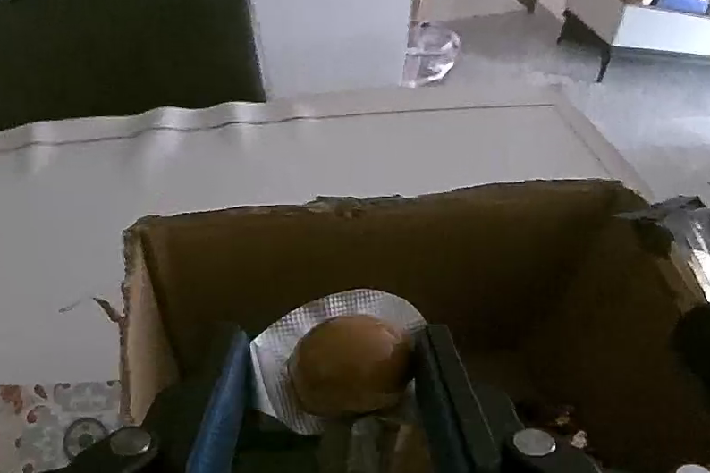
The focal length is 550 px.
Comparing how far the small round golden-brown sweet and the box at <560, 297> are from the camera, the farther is the box.
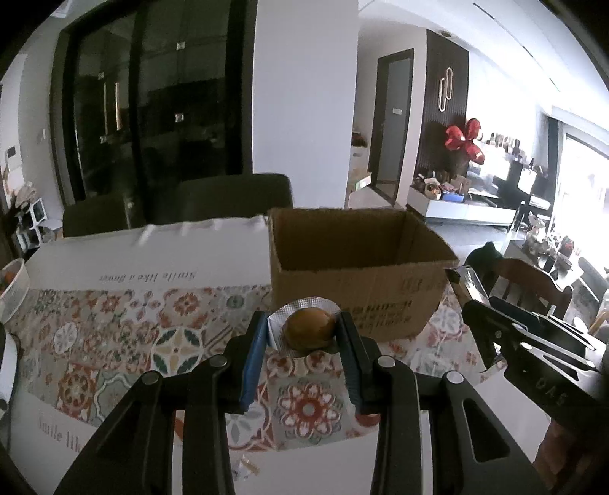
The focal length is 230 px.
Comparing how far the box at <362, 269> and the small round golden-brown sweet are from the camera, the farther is the box.
